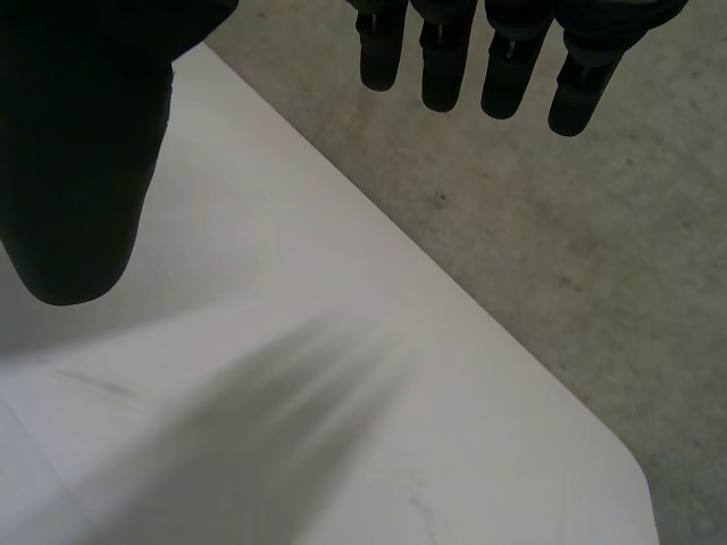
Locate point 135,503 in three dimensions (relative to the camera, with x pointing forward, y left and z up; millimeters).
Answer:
(199, 100, -105)

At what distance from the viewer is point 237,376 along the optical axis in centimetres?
28.5

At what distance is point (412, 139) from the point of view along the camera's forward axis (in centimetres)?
64.9

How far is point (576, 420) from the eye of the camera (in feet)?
1.839

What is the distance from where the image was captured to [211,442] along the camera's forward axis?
241mm

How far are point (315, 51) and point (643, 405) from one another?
0.689 meters

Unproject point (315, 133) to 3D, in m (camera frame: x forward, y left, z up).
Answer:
(0.718, 0.071, 0.217)

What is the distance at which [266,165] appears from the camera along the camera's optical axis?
553 mm

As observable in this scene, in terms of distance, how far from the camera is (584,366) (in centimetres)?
60.8

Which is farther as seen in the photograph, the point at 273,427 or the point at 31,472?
the point at 273,427

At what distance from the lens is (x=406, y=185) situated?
668mm

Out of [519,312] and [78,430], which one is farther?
[519,312]

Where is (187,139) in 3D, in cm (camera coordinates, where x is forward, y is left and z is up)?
(48.2, 18.5, 14.0)

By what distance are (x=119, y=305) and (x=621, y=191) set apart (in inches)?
21.86

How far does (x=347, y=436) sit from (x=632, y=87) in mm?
510

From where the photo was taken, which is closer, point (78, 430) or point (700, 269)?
point (78, 430)

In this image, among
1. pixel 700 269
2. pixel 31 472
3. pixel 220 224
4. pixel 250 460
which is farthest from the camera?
pixel 700 269

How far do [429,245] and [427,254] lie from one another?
0.046 ft

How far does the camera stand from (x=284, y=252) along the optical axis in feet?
1.406

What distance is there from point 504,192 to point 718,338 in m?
0.310

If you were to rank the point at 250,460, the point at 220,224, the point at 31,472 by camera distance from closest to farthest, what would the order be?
1. the point at 31,472
2. the point at 250,460
3. the point at 220,224

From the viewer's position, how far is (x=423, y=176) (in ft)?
2.146

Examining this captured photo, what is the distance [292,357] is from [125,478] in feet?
0.464
